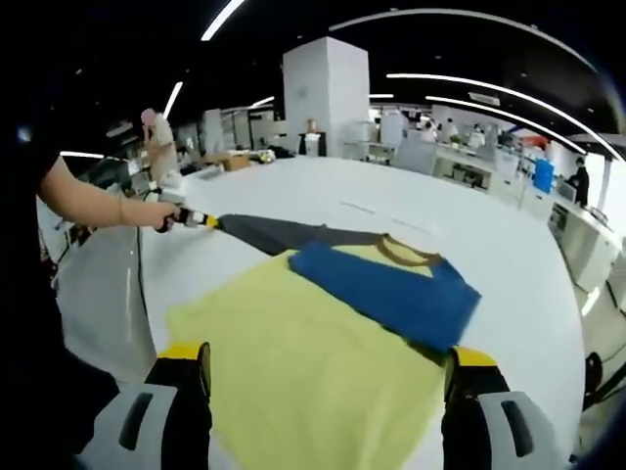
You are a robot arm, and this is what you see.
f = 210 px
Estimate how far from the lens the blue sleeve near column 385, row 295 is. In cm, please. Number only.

28.9

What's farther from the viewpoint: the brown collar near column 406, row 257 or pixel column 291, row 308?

brown collar near column 406, row 257

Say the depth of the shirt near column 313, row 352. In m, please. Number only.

0.225

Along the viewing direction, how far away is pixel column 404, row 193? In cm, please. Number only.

67.6

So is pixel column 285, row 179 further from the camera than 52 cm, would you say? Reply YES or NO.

YES.

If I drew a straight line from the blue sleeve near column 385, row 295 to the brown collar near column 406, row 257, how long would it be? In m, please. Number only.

0.113

